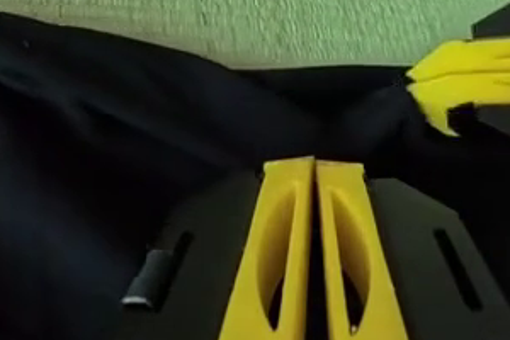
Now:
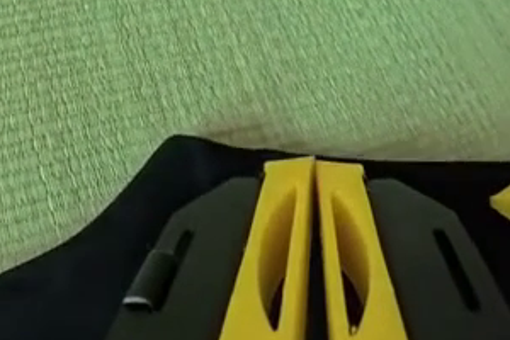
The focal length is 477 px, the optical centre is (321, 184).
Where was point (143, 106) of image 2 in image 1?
out of view
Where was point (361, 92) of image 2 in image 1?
out of view
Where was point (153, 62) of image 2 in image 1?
out of view
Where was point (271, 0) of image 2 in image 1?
out of view
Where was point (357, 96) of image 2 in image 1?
out of view
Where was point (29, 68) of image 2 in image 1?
out of view
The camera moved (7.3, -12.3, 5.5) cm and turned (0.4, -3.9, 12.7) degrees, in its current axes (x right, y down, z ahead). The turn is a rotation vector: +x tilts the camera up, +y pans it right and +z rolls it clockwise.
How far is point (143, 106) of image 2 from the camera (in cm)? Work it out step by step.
In image 1: out of view, so can't triangulate
Depth ~ 23.3 cm
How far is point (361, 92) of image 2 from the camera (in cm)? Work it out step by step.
In image 1: out of view, so can't triangulate
Depth ~ 28.8 cm
